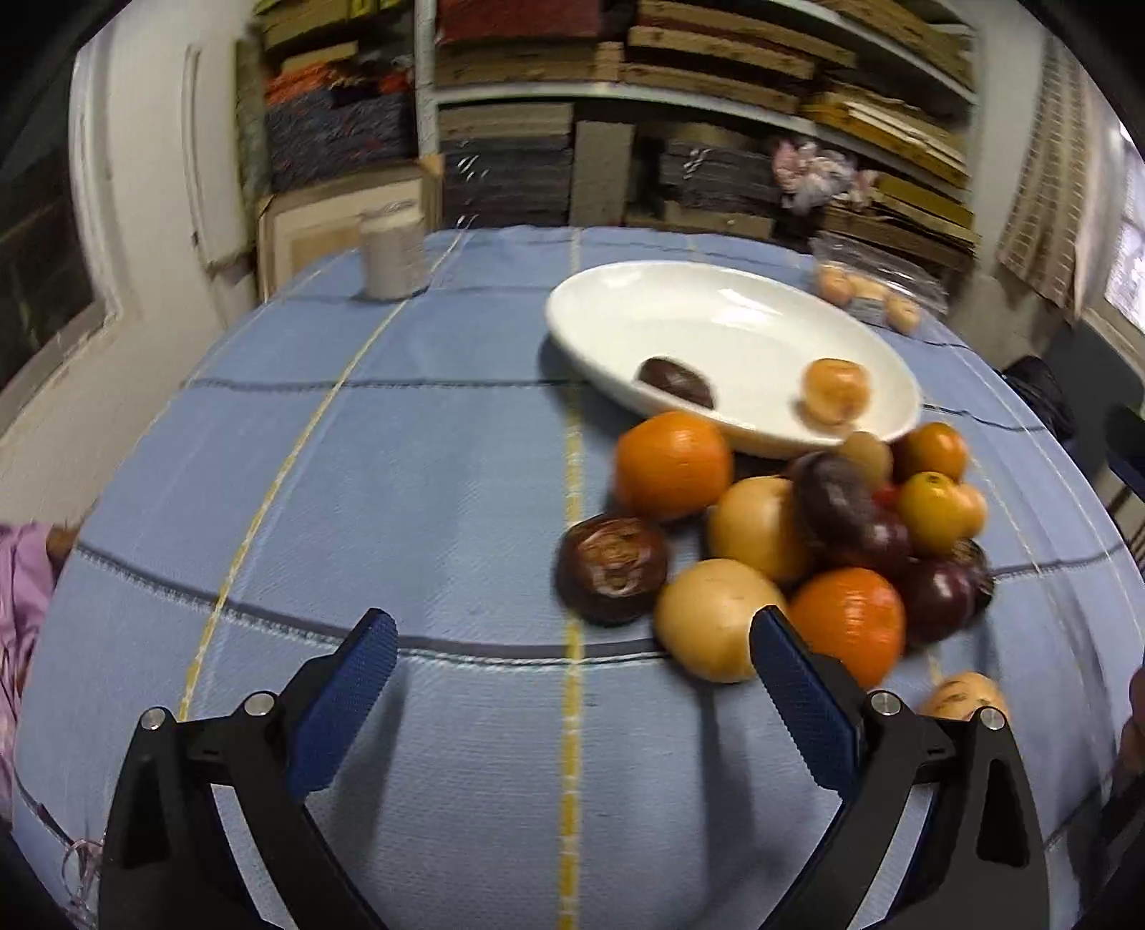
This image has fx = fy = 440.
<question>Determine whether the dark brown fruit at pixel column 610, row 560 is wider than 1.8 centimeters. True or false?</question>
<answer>true</answer>
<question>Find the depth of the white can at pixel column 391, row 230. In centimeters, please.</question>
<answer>31.4 centimeters</answer>
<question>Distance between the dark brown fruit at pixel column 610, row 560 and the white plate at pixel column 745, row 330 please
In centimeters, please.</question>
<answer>26.0 centimeters</answer>
